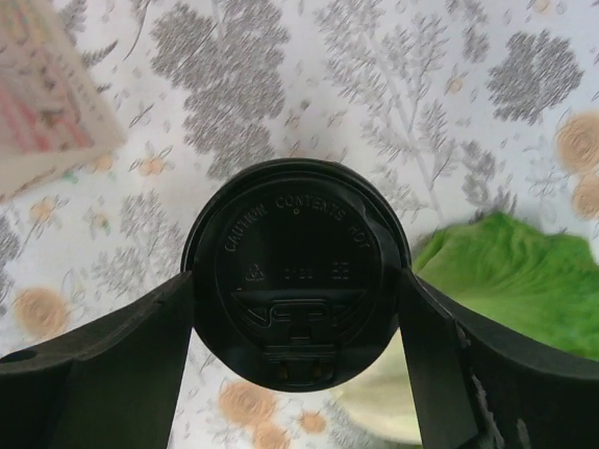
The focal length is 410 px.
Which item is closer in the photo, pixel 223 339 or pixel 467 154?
pixel 223 339

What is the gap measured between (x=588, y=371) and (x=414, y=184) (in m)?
0.232

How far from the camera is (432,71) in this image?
0.887 feet

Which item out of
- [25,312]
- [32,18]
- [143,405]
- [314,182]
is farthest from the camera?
[25,312]

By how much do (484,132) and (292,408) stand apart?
254 millimetres

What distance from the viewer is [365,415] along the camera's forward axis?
24.6cm

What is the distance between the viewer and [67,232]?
29.2cm

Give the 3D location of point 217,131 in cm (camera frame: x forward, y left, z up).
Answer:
(27.7, 5.6, 6.3)

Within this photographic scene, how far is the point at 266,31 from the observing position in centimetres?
26.4

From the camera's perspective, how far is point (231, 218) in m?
0.148

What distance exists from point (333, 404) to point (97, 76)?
0.972 feet

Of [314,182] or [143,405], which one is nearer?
[143,405]

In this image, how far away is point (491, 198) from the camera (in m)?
0.290

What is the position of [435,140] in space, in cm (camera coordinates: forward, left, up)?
(28.0, -9.4, 5.8)

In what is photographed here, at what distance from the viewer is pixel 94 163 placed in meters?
0.281

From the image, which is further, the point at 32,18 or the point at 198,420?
the point at 198,420

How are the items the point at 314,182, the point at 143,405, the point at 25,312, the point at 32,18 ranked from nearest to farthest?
1. the point at 143,405
2. the point at 314,182
3. the point at 32,18
4. the point at 25,312

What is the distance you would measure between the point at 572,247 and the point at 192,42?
0.271 metres

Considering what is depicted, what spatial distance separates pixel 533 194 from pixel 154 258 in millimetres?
277

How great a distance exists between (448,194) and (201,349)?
217 mm

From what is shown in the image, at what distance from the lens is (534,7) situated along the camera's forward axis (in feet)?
0.860

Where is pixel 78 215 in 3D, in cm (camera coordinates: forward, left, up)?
(28.9, 15.6, 0.7)

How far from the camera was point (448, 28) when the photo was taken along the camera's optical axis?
0.264m
